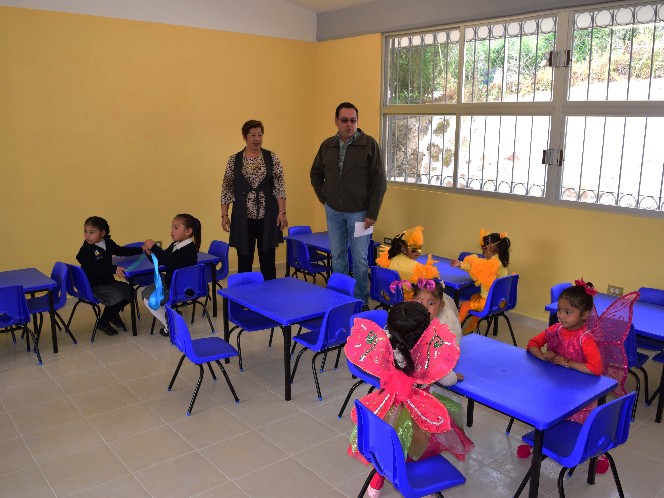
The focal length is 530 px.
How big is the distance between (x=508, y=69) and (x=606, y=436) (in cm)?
394

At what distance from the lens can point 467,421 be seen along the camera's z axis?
11.1ft

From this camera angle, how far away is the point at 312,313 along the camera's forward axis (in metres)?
3.54

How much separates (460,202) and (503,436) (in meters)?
2.89

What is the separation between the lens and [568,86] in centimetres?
476

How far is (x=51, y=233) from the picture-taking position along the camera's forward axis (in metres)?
5.46

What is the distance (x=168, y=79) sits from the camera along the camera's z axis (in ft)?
19.5

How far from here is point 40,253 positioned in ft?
17.9

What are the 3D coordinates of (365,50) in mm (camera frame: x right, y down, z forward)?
(403, -2393, 6413)

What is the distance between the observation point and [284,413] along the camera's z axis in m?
3.52

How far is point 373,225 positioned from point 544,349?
349 cm

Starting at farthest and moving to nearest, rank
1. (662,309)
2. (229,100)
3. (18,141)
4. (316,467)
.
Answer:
(229,100) > (18,141) > (662,309) > (316,467)

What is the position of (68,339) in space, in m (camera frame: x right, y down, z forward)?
(-2.32, 0.80, 4.77)

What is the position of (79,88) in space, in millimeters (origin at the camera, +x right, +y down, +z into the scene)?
(-2534, -1612, 5412)

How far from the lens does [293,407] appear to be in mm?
3604

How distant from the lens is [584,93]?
15.3 ft

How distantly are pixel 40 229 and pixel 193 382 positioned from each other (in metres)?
2.65

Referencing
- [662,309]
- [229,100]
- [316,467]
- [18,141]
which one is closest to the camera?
[316,467]

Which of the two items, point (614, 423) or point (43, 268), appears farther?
point (43, 268)

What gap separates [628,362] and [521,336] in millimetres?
1555

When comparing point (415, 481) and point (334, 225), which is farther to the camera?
point (334, 225)

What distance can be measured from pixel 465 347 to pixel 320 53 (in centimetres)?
525

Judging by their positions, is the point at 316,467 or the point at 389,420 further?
the point at 316,467
